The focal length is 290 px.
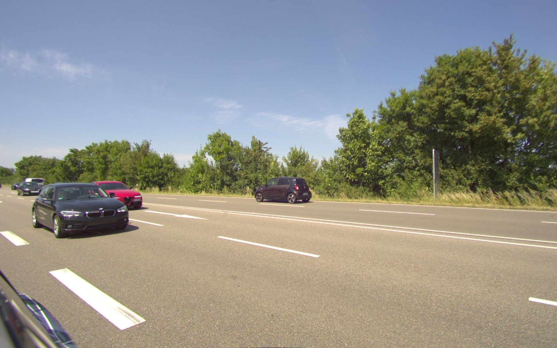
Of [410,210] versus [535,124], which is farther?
[535,124]

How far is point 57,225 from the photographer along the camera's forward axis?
817 cm

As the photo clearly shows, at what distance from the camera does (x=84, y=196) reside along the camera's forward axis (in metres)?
9.73

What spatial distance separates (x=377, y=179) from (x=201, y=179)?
19.4 m

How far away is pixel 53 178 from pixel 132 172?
172ft

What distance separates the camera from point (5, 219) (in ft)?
39.6

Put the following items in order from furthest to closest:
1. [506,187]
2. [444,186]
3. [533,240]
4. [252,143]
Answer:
[252,143]
[444,186]
[506,187]
[533,240]

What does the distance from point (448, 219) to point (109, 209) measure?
11120 mm

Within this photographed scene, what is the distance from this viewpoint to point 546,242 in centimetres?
615

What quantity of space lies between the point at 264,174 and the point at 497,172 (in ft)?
60.1

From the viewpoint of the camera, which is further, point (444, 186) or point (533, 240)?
point (444, 186)

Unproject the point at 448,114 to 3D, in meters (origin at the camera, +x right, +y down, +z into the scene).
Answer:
(10.08, -3.29, 16.72)

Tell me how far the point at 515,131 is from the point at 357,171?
914 cm

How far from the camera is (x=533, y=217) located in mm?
9978

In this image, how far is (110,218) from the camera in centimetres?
922

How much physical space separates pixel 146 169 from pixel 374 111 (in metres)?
32.0

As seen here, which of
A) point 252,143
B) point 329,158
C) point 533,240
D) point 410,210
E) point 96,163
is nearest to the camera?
point 533,240

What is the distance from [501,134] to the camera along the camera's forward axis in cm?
1664

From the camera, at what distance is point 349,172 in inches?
894

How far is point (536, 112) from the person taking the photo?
48.4 feet

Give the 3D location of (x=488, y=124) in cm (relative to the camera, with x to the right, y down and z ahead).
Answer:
(1098, -241, 1479)

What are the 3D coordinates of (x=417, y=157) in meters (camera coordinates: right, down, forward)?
(9.70, -1.04, 19.68)
